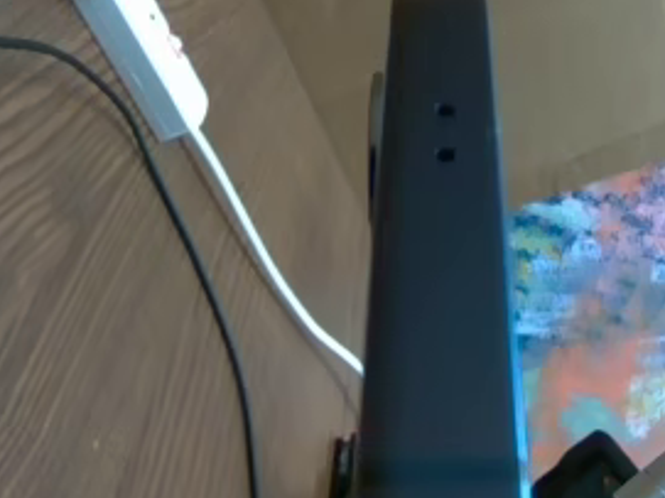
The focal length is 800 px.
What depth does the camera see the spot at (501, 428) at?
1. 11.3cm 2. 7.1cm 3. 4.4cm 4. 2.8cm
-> 2.
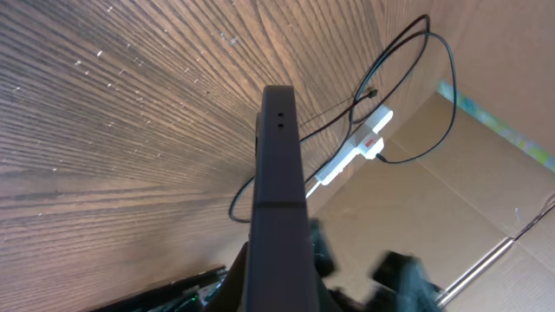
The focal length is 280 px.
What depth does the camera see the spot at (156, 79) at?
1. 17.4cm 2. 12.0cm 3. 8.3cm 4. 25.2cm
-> 1.
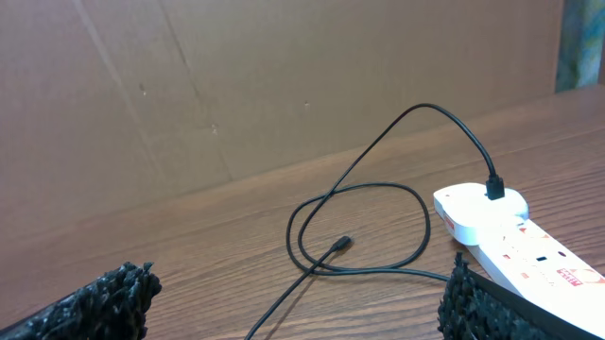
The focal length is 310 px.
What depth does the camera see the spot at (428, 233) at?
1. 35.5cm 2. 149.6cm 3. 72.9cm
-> 1.
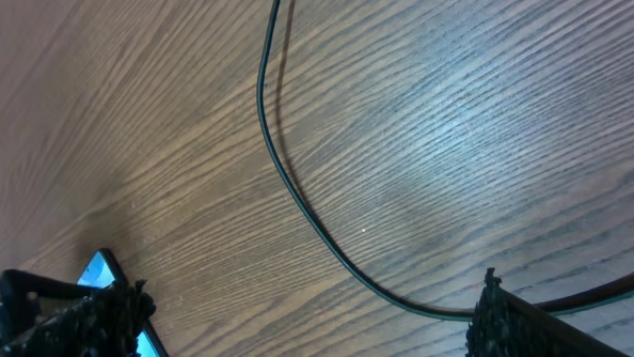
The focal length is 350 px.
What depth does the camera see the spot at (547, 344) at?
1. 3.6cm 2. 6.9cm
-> 2.
